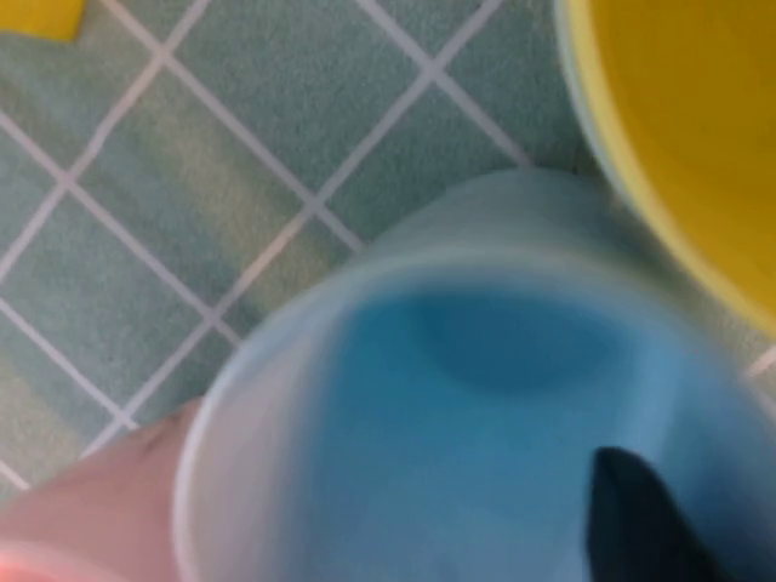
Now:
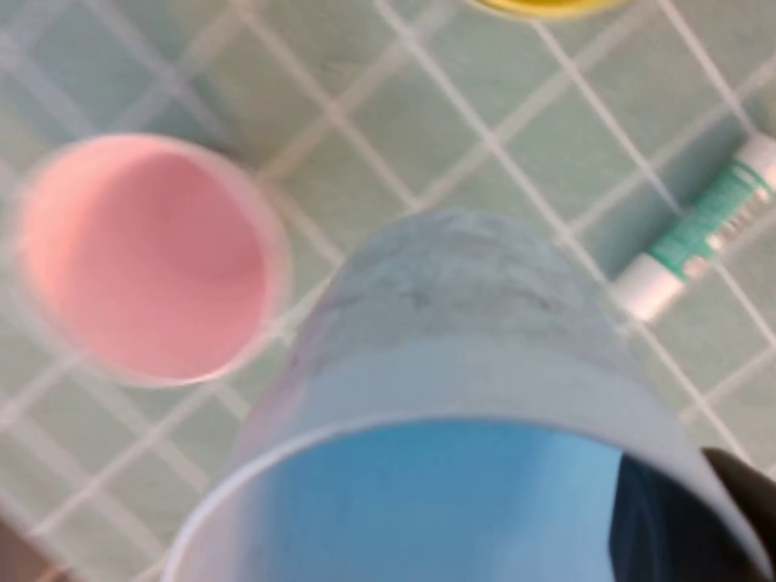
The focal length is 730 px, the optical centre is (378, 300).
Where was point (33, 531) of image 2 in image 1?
out of view
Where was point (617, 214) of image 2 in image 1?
out of view
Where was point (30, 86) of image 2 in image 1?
out of view
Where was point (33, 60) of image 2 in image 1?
out of view
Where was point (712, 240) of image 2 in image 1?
out of view
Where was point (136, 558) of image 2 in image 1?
out of view
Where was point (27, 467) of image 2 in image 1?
out of view
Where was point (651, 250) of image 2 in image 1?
out of view
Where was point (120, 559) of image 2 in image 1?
out of view
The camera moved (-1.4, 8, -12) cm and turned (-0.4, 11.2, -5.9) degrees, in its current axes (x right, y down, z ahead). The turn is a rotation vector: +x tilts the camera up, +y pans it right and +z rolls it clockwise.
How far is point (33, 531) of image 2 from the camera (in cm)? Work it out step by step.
In image 1: out of view, so can't triangulate
Estimated depth: about 35.6 cm
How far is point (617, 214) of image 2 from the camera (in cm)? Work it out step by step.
In image 1: out of view, so can't triangulate
Estimated depth: about 31.2 cm
